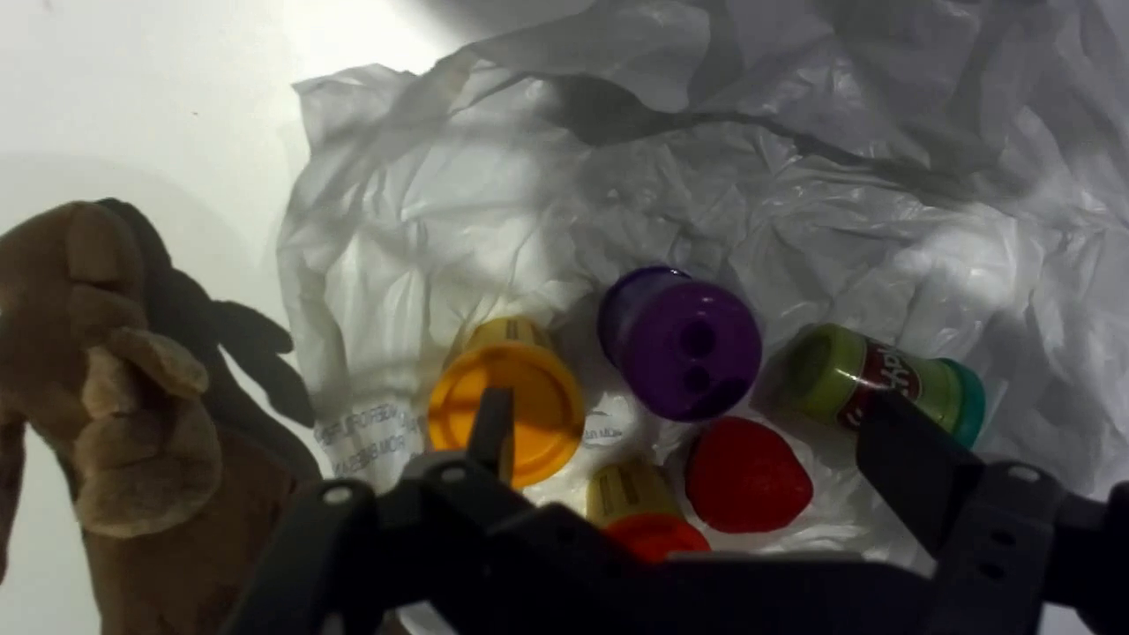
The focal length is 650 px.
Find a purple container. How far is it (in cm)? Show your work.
Location: (693, 347)
Opposite edges: (626, 380), (736, 297)
Size in pixels = √((736 − 626)² + (380 − 297)²) = 138 px
Real size ≈ 4.3 cm
Distance from the camera = focal length × real size / size in pixels = 650 × 4.3 / 138 = 20.3 cm
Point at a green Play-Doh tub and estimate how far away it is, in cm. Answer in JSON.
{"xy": [816, 367], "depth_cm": 24.2}
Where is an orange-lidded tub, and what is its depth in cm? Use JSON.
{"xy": [551, 388], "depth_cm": 21.0}
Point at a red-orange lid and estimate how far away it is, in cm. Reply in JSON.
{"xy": [659, 538], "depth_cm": 23.0}
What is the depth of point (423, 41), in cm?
22.4
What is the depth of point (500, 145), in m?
0.214
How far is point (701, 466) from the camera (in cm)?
25.0
